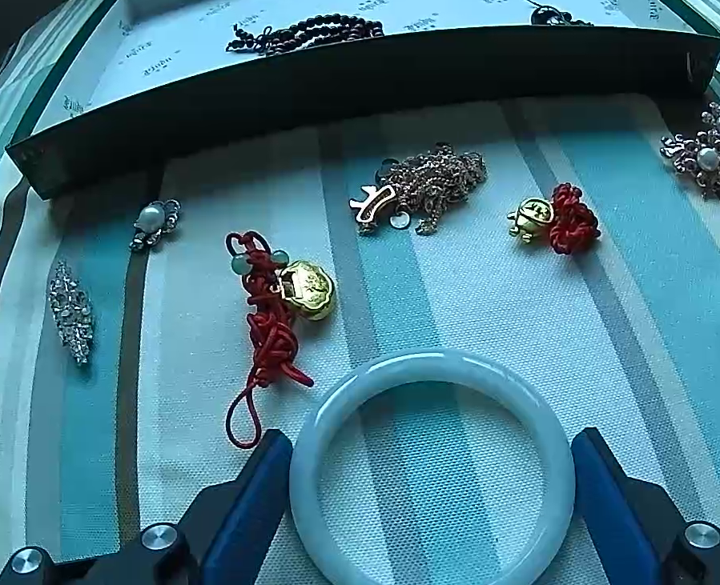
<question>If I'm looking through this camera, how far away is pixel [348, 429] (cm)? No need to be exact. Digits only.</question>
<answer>12</answer>
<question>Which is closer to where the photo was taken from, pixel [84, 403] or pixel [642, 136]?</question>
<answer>pixel [84, 403]</answer>
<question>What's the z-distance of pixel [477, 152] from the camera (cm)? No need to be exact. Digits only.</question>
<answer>17</answer>
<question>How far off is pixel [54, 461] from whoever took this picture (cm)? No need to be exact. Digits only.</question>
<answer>13</answer>
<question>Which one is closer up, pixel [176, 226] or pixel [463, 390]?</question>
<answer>pixel [463, 390]</answer>
